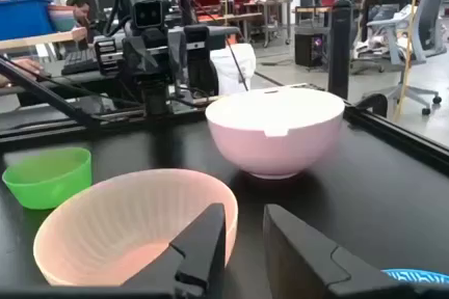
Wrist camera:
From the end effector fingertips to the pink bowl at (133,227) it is 27.8cm.
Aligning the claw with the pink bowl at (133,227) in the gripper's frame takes 9.1cm to the left and 14.1cm down.
